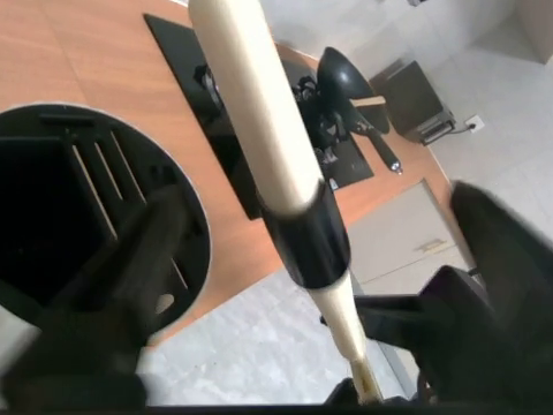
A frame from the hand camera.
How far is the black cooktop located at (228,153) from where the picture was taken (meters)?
0.69 meters

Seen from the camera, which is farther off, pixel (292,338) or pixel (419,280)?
pixel (419,280)

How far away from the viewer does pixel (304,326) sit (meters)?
2.01 meters

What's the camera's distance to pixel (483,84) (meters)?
2.07 meters

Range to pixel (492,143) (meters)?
2.10 meters

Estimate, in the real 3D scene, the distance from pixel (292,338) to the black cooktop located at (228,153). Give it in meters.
1.45 meters

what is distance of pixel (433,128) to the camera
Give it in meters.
1.94 meters

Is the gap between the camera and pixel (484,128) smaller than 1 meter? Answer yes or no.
no

